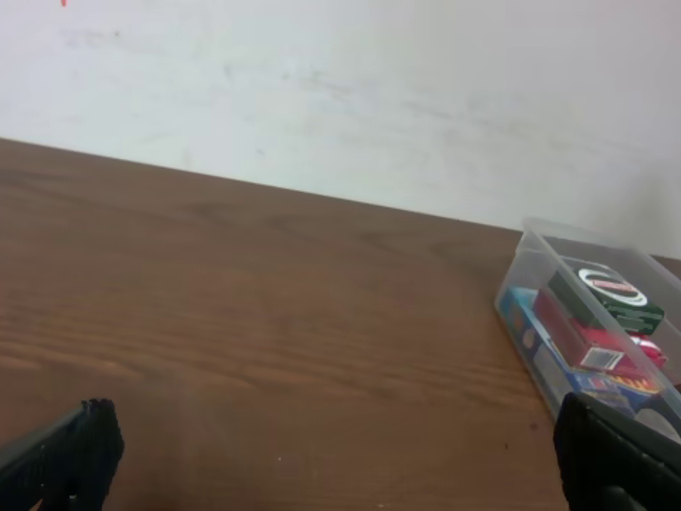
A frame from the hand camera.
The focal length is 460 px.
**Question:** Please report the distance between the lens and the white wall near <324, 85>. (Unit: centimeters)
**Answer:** 55.0 cm

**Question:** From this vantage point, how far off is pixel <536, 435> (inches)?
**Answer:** 13.8 in

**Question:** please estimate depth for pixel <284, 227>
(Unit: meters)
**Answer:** 0.523 m

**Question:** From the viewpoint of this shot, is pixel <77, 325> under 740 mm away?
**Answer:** yes

